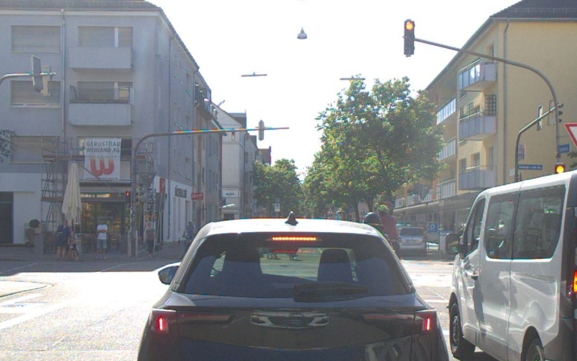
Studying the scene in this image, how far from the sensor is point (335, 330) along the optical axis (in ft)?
14.7

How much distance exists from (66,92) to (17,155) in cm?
417

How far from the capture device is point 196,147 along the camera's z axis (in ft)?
218

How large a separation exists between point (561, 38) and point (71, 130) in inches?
1054

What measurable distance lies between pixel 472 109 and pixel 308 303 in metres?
51.9

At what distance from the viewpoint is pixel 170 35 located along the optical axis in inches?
2037

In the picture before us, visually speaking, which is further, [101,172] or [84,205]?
[84,205]

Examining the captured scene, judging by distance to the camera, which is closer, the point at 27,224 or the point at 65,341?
the point at 65,341

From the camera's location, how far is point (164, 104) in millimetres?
50067

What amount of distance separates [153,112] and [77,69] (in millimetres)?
4472

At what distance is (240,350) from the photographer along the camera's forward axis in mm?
4506

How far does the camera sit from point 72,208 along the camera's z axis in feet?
140

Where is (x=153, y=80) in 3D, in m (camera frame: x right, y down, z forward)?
(-7.23, -5.08, 47.28)

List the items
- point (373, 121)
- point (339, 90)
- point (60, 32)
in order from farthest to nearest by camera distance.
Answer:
point (339, 90), point (373, 121), point (60, 32)

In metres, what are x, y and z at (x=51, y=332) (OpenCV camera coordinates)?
(-3.34, 2.05, 12.37)

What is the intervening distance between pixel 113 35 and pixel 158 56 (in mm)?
2586

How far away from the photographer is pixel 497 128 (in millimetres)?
47257

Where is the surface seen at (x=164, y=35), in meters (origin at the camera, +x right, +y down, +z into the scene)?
(-7.02, -7.84, 50.30)

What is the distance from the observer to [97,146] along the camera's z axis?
147 ft

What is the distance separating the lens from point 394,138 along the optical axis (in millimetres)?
52753

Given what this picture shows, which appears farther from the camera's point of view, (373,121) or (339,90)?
(339,90)

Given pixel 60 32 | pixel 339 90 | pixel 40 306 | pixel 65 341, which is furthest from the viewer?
pixel 339 90

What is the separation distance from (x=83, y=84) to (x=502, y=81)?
74.0 ft
